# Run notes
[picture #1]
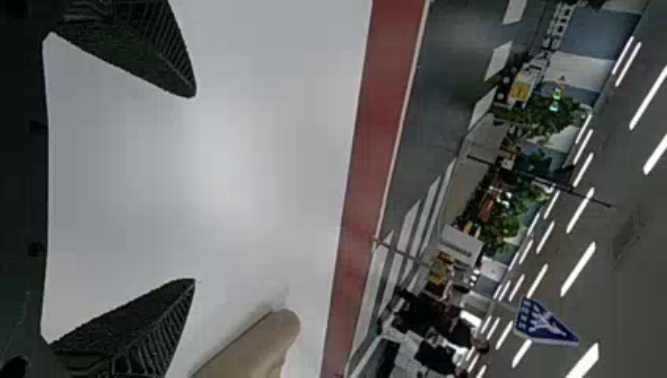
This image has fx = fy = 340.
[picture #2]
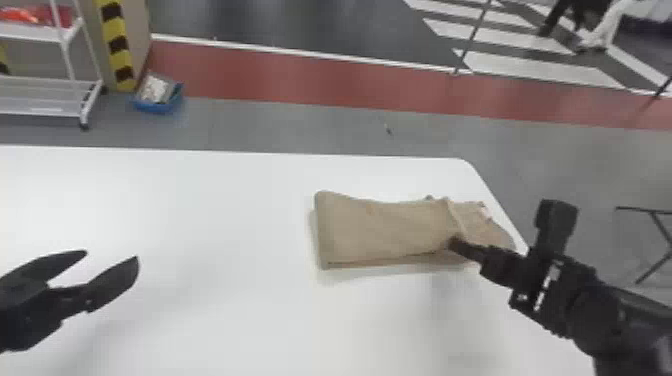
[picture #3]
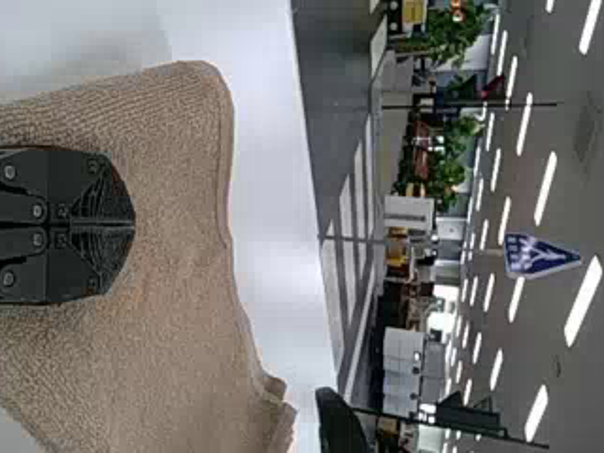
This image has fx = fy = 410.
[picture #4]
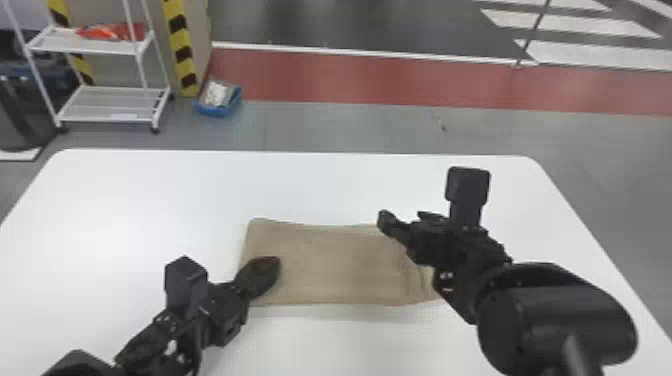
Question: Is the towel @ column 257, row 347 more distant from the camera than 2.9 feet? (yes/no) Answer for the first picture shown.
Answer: no

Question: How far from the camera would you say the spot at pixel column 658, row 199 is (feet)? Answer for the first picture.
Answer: In camera coordinates, the spot at pixel column 658, row 199 has a depth of 14.2 feet.

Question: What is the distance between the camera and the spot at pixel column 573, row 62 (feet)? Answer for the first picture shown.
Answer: Measured from the camera, the spot at pixel column 573, row 62 is 42.0 feet away.

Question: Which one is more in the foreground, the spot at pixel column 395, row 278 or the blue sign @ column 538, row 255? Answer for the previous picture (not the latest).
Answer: Checking the spot at pixel column 395, row 278 against the blue sign @ column 538, row 255, the one with less depth is the blue sign @ column 538, row 255.

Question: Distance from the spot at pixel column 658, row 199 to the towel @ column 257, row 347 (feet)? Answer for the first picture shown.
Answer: The 3D distance between the towel @ column 257, row 347 and the spot at pixel column 658, row 199 comes to 18.9 feet.

